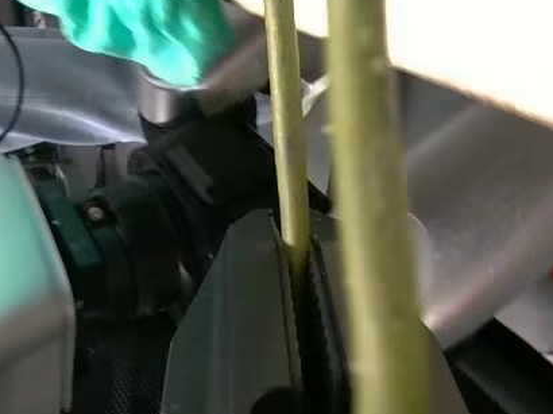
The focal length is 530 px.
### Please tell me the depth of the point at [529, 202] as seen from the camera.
It's roughly 26.8 centimeters from the lens.

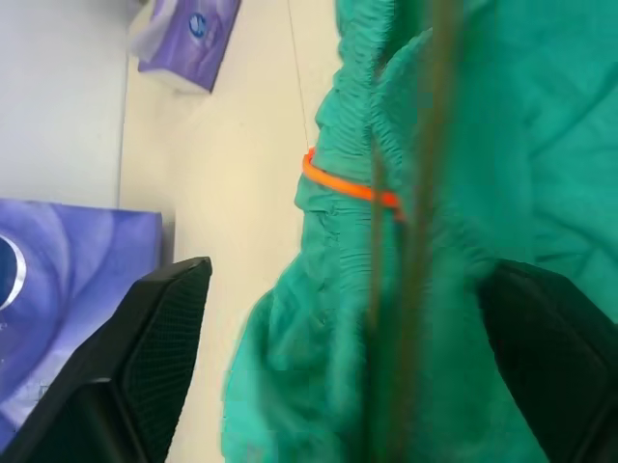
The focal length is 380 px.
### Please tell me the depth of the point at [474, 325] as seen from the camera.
It's roughly 8.9 centimeters from the lens.

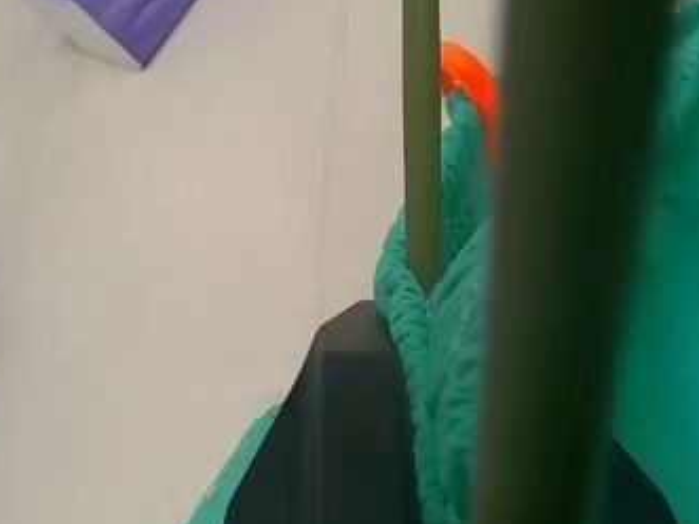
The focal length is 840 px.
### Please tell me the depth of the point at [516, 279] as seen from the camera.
It's roughly 5.5 centimeters from the lens.

